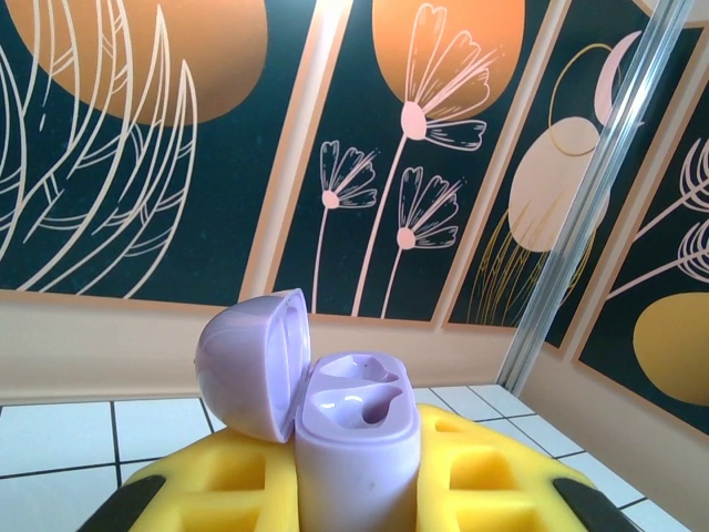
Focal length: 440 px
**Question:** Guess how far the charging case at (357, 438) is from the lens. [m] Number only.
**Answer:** 0.064

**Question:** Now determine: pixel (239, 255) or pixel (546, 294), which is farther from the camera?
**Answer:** pixel (546, 294)

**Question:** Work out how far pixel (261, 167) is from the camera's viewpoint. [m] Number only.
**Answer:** 0.522

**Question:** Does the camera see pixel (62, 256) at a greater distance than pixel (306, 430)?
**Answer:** yep

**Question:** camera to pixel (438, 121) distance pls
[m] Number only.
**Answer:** 0.623

